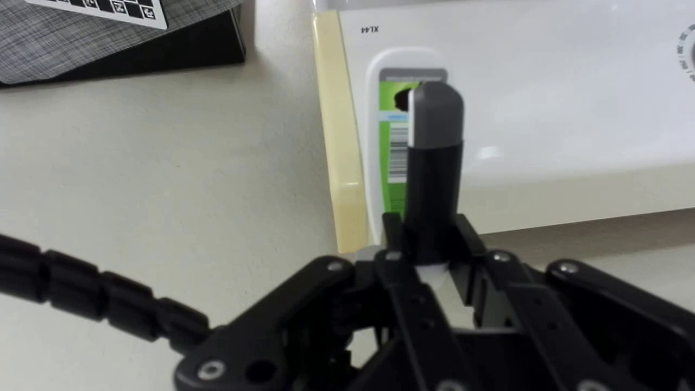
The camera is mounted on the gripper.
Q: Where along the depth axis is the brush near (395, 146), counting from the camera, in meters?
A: 0.17 meters
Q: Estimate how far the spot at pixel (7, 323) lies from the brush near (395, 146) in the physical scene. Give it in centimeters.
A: 51 centimeters
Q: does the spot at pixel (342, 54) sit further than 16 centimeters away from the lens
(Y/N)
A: Y
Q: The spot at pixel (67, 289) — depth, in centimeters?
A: 11 centimeters
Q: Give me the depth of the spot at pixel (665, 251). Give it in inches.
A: 17 inches
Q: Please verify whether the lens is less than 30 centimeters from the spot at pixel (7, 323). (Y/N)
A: N
